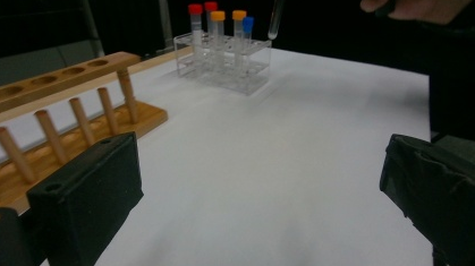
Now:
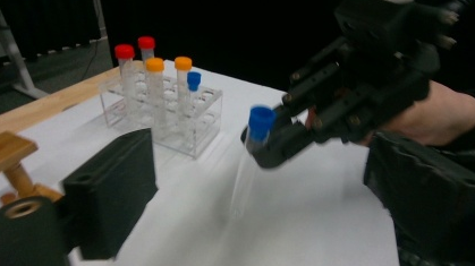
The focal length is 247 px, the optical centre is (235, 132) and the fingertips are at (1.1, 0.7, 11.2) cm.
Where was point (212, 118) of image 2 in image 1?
[261, 66]
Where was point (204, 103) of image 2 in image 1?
[256, 46]
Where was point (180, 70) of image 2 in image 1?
[236, 19]
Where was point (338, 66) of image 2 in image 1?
out of view
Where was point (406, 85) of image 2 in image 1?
out of view
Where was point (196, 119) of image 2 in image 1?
[249, 58]
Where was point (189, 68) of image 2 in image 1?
[244, 17]
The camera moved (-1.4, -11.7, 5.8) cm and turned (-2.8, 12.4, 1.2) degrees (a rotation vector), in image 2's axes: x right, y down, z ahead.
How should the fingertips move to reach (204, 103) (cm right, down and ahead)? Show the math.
In image 1: (256, 46)
Lens distortion: small
Without the rotation = (256, 46) rotated by (2.8, -12.4, -1.2) degrees = (200, 32)
Shift in y = 32 − 103 = -71 px
Pixels from centre = 32 − 132 = -100 px
Depth = (focal length × move down − pixels from centre × move ahead) ÷ shift = (247 × (-11.7) − (-100) × 5.8) ÷ (-71) = (-2889.9 − (-580)) ÷ (-71) = -2309.9 ÷ (-71) = 32.5 cm
Right of the camera = (x − centre x) × depth ÷ focal length = (204 − 235) × 32.5 ÷ 247 = -4.1 cm
Down from the camera = (y − centre y) × depth ÷ focal length = (103 − 132) × 32.5 ÷ 247 = -3.8 cm
Offset = (right, down, depth) − fingertips = (-4.1, -3.8, 32.5) − (1.1, 0.7, 11.2) = (-5.2, -4.5, 21.3) cm
If I closed now, would that point be between the fingertips? no
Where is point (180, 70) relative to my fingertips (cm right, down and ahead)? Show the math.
In image 1: (236, 19)
Lens distortion: small
Without the rotation = (236, 19) rotated by (2.8, -12.4, -1.2) degrees = (178, 2)
Shift in y = 2 − 70 = -68 px
Pixels from centre = 2 − 132 = -130 px
Depth = (focal length × move down − pixels from centre × move ahead) ÷ shift = (247 × (-11.7) − (-130) × 5.8) ÷ (-68) = (-2889.9 − (-754)) ÷ (-68) = -2135.9 ÷ (-68) = 31.4 cm
Right of the camera = (x − centre x) × depth ÷ focal length = (180 − 235) × 31.4 ÷ 247 = -7.0 cm
Down from the camera = (y − centre y) × depth ÷ focal length = (70 − 132) × 31.4 ÷ 247 = -7.9 cm
Offset = (right, down, depth) − fingertips = (-7.0, -7.9, 31.4) − (1.1, 0.7, 11.2) = (-8.1, -8.6, 20.2) cm
If I closed now, would that point be between the fingertips? no
